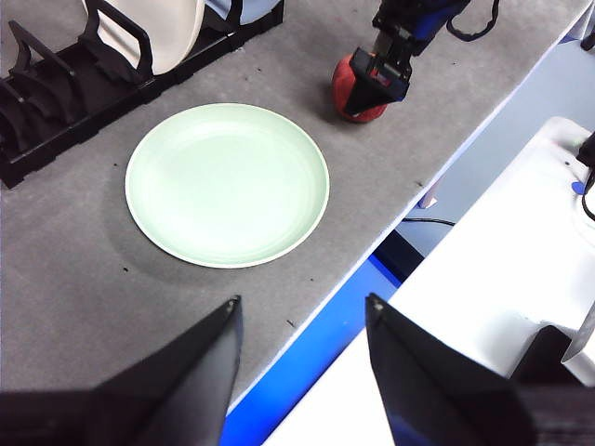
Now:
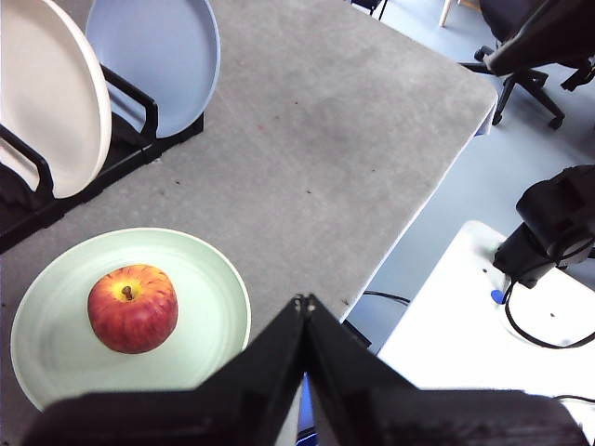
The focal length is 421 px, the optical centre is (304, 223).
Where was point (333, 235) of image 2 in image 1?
[409, 123]
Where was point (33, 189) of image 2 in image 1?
[135, 66]
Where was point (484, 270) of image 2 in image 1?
[567, 163]
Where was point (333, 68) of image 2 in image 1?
out of view
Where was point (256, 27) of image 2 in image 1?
out of view
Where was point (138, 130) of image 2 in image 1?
[224, 17]
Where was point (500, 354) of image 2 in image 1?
[576, 241]
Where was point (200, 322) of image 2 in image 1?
[282, 189]
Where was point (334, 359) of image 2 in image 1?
on the gripper
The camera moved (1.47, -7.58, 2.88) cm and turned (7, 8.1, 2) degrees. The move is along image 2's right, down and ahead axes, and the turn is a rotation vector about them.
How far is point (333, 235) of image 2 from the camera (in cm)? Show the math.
Match in image 1: (409, 123)
Lens distortion: small
Corrected for the turn = (409, 123) rotated by (-7, -8.1, -2) degrees = (343, 175)
Parallax in y = 175 - 235 = -60 px
Pixels from centre = 175 - 223 = -48 px
Depth = (focal length * move down - pixels from centre * move ahead) / parallax = (421 * (-7.58) - (-48) * 2.88) / (-60) = (-3191.18 - (-138.24)) / (-60) = -3052.94 / (-60) = 50.9 cm
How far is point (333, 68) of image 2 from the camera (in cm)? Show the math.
Match in image 1: out of view, so can't triangulate
Depth: about 73.0 cm
